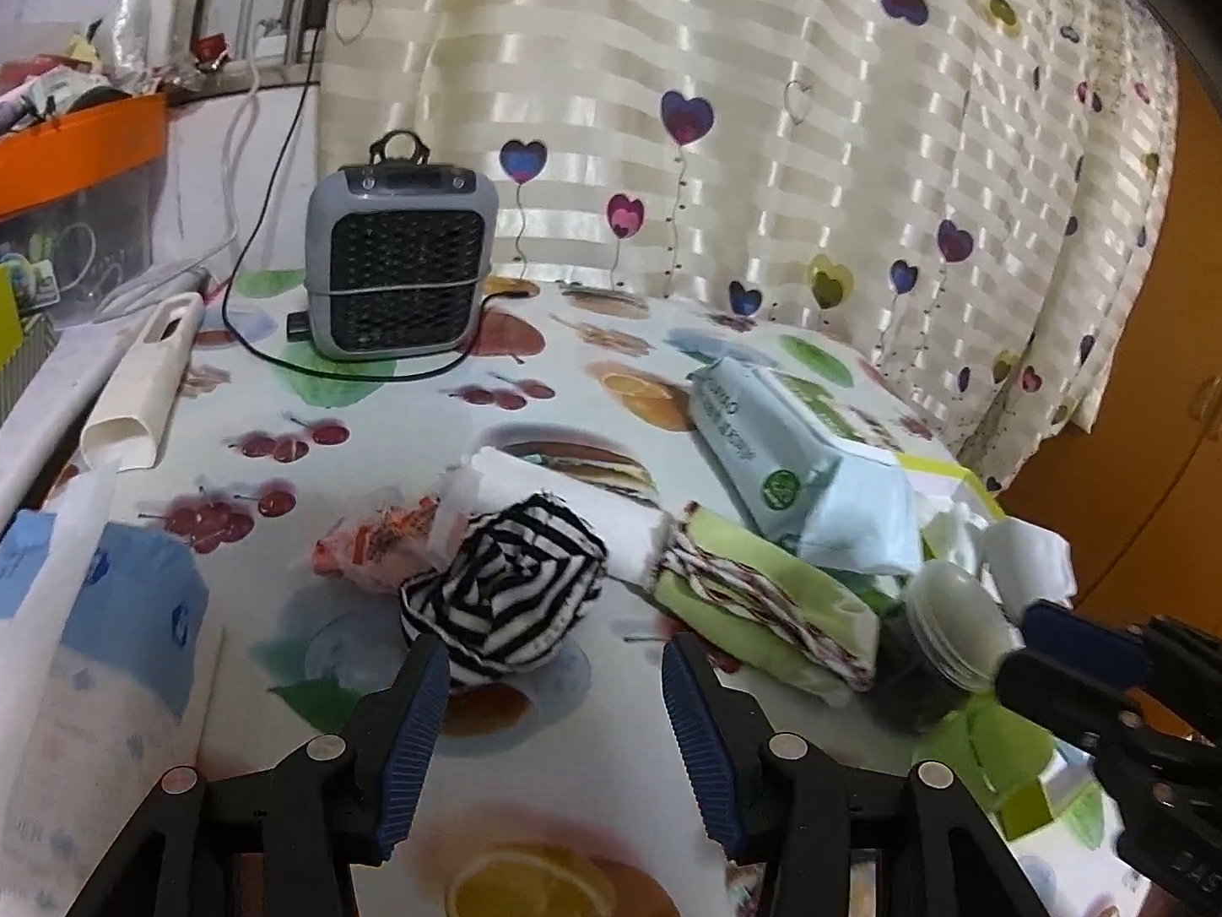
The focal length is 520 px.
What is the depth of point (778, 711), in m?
0.202
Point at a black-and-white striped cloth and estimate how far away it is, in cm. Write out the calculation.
Pixel: (527, 569)
Endpoints: (462, 542), (556, 647)
Apparent size = sqrt((556 - 462)**2 + (647 - 542)**2) = 141 px
Actual size ~ 5.3 cm
Depth = focal length * actual size / apparent size = 520 * 5.3 / 141 = 19.5 cm
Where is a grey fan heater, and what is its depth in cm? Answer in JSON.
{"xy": [396, 233], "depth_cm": 26.2}
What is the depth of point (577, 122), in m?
0.403
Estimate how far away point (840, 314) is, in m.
0.603
